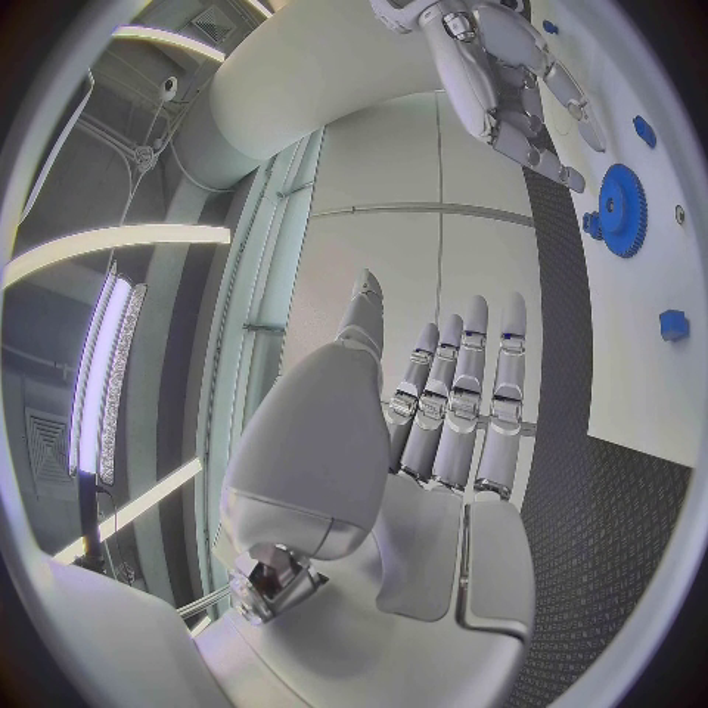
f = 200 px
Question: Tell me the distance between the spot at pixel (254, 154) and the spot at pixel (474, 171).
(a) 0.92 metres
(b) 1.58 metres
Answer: b

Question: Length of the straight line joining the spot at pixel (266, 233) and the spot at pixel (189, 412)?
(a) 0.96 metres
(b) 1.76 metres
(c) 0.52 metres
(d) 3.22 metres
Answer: b

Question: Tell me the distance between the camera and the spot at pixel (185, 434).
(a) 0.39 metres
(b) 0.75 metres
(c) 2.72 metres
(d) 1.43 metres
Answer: d

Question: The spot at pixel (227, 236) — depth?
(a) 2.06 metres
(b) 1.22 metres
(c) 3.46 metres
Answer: b

